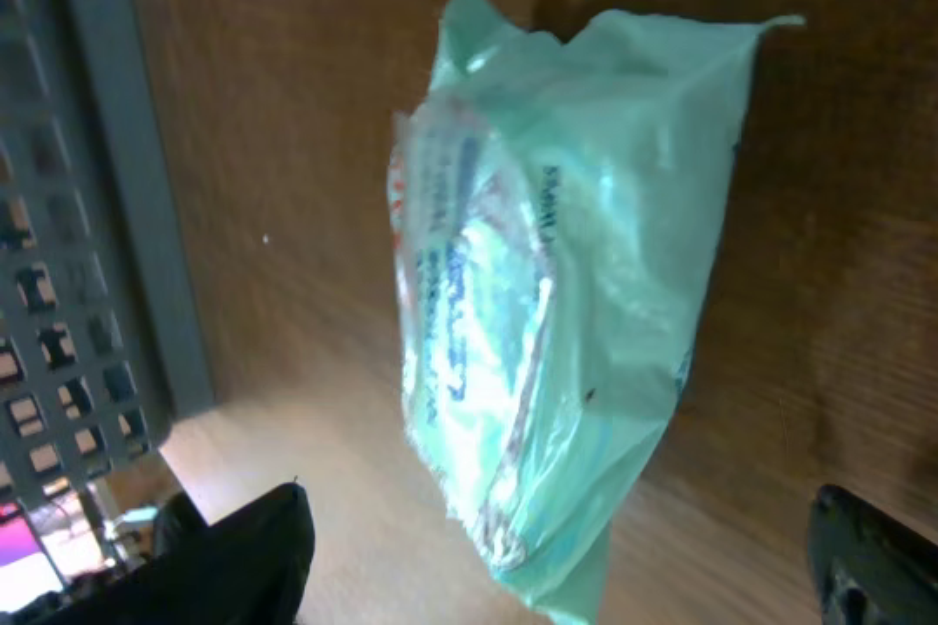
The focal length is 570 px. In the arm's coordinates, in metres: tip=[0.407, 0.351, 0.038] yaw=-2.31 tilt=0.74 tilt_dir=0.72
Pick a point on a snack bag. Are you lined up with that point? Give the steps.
Snack bag: pixel (562, 161)
Spot straight below the gripper: (599, 480)
Offset right in the image ≈ -0.003 m
Offset up in the image ≈ 0.058 m
Image right, in the arm's axes = (cos(yaw), sin(yaw)) = (cos(-2.31), sin(-2.31)) = (-0.674, -0.739)
Image up, in the arm's axes = (-sin(yaw), cos(yaw)) = (0.739, -0.674)
Move = offset right × image right + offset up × image up = -0.003 × (-0.674, -0.739) + 0.058 × (0.739, -0.674) = (0.045, -0.037) m
Goal = tip + move = (0.407, 0.351) + (0.045, -0.037) = (0.452, 0.314) m
Length of the move = √(0.045² + (-0.037)²) = 0.058 m
Lined up (within 0.02 m)? 0.058 ≥ 0.02, so no
